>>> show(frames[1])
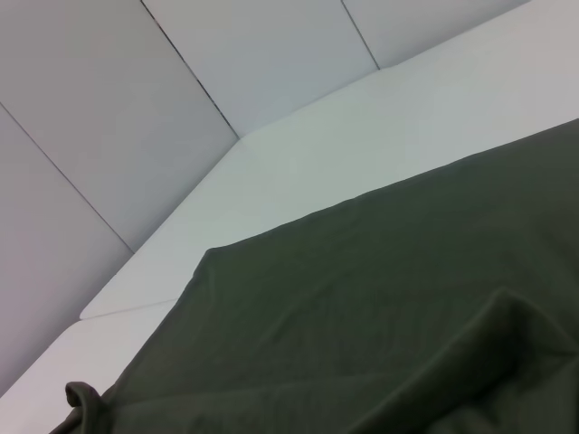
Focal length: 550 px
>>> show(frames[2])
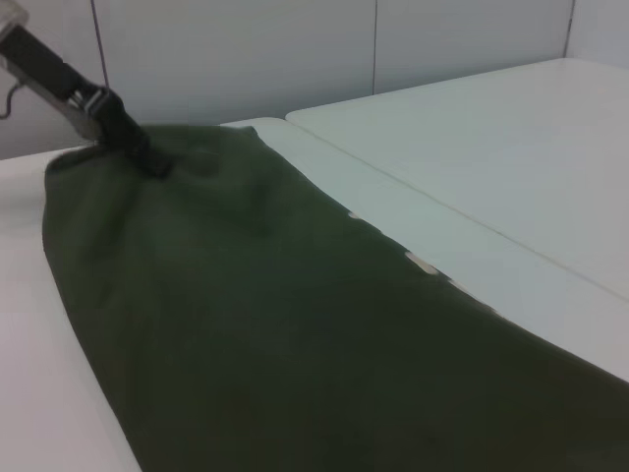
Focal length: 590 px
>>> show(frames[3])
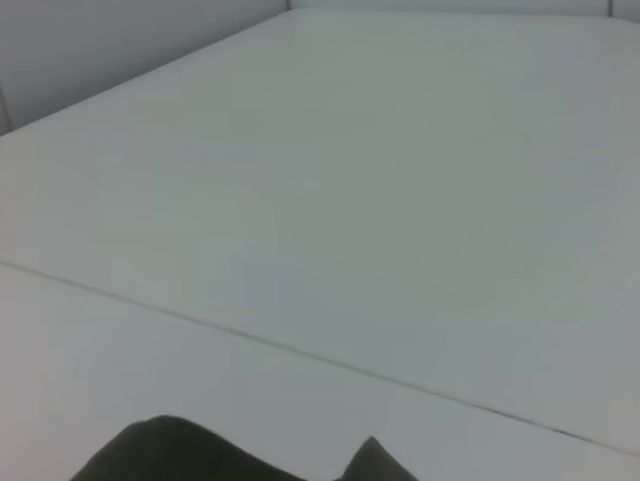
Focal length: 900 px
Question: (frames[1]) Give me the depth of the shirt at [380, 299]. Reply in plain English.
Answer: Roughly 44.8 centimetres.

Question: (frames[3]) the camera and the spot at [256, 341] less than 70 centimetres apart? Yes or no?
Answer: yes

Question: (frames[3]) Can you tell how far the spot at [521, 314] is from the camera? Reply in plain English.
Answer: It's about 44.6 centimetres away.

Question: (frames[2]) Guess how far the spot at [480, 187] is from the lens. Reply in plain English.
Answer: It's about 59.4 centimetres away.

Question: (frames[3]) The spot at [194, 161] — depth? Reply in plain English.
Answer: It's roughly 70.4 centimetres from the lens.

